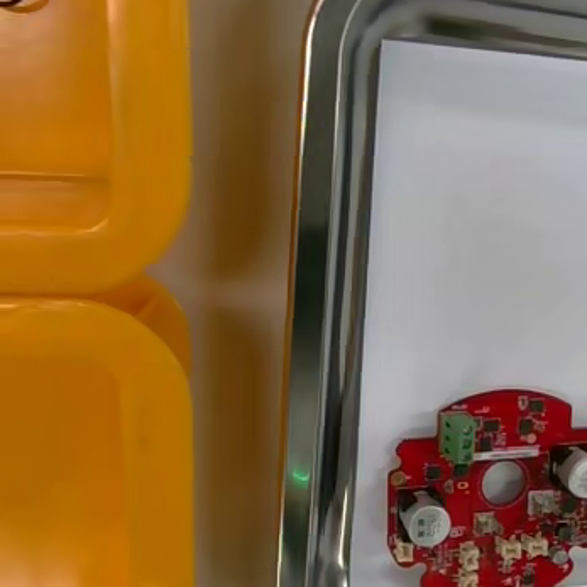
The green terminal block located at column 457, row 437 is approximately 1.2 cm in width.
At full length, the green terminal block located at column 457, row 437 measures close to 1.9 cm.
